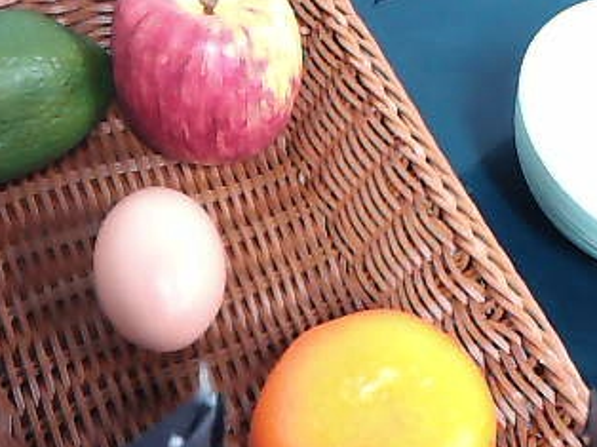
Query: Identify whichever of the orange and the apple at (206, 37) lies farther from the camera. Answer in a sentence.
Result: The apple, it's more distant.
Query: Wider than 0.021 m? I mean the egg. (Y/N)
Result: Y
